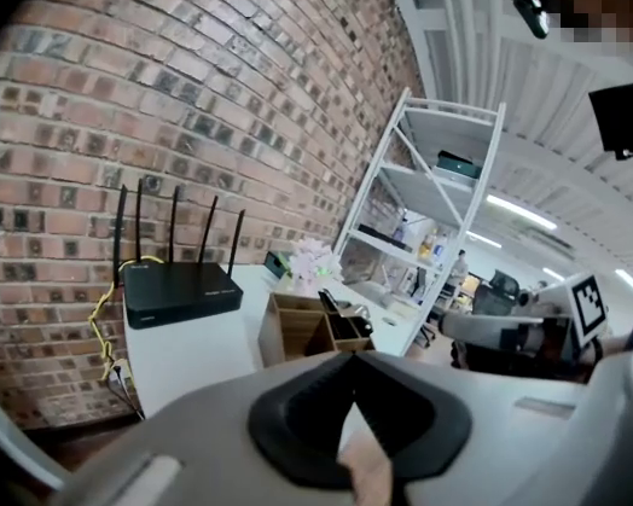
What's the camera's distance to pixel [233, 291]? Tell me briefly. Approximately 0.404 m.
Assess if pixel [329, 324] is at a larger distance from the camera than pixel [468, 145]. No
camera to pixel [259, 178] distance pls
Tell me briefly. 0.578 m.
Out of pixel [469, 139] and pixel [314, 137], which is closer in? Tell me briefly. Pixel [314, 137] is nearer.
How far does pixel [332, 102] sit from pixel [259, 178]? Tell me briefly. Straight line: 0.438 m.
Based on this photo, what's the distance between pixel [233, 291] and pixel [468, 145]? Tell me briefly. About 1.440 m apart.
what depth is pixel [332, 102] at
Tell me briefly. Estimated at 0.619 m.
